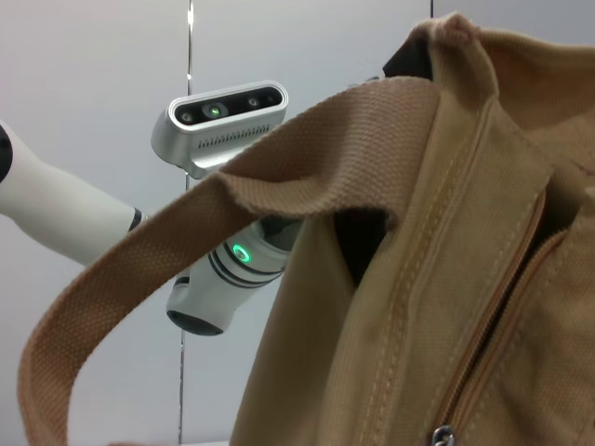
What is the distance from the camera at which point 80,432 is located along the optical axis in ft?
2.60

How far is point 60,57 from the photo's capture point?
812 mm

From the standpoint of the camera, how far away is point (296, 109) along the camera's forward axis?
871mm

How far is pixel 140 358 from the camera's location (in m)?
0.81

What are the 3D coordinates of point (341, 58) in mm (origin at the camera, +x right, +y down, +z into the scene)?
(59, -258, 879)

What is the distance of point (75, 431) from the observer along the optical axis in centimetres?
79.2

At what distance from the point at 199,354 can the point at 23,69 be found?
483 millimetres

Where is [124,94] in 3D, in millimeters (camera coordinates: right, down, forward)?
(-266, -192, 841)

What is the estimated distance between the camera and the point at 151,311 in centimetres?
82.7

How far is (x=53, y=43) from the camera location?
808 mm

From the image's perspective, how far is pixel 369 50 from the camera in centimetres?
88.9

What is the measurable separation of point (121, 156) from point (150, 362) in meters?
0.31

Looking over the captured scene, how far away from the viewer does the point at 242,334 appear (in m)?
0.90

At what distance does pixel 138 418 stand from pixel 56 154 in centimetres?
39.4

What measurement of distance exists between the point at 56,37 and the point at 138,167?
21.2cm

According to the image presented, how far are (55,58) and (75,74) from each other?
0.03 metres

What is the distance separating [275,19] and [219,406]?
59.9 cm

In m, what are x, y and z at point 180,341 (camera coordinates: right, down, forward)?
(-0.186, 0.178, 0.856)
